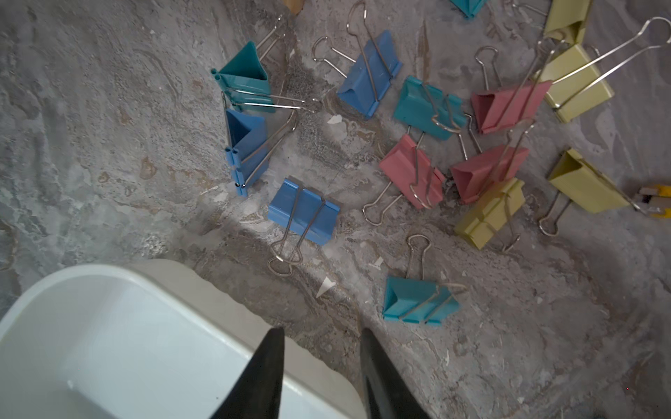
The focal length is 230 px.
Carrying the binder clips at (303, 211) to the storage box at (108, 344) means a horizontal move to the left in the frame.
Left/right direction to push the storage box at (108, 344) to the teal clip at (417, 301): right.
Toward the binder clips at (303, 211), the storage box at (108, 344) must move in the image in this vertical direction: up.
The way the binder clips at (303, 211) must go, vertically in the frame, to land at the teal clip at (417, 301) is down.
